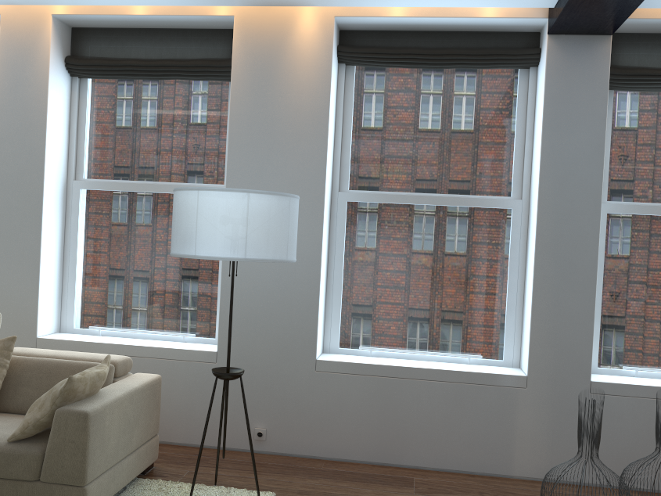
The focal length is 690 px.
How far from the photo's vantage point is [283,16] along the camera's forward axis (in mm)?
4733

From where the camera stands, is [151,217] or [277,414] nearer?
[277,414]

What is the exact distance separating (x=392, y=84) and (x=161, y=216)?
1963 millimetres

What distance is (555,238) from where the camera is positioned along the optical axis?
4.52m

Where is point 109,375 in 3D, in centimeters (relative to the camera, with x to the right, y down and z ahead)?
(-130, 75, 404)

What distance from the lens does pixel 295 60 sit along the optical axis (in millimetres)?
4723

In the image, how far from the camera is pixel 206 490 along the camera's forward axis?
155 inches

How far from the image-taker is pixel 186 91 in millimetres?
5206

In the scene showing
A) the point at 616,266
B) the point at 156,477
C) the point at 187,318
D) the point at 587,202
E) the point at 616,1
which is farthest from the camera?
the point at 187,318

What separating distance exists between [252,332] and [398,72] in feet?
6.98

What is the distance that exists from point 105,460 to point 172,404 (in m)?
1.25

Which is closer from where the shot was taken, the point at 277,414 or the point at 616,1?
the point at 616,1

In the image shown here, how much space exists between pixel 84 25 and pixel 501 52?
10.0 feet

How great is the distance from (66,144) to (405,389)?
10.2 ft

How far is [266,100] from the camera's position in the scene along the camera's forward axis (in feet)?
15.6

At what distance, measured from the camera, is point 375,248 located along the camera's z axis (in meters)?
5.00

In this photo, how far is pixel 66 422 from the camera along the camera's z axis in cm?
339

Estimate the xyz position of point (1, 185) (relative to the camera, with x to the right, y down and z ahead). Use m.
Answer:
(-2.39, -0.46, 5.00)

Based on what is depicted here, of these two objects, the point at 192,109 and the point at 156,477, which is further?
the point at 192,109

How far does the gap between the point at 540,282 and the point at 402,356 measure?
3.62 feet

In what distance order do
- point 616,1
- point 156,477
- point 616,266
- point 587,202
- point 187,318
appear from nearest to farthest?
point 616,1 → point 156,477 → point 587,202 → point 616,266 → point 187,318

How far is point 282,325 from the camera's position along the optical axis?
4.74 metres

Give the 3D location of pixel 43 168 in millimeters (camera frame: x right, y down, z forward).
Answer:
(-2066, -571, 4958)
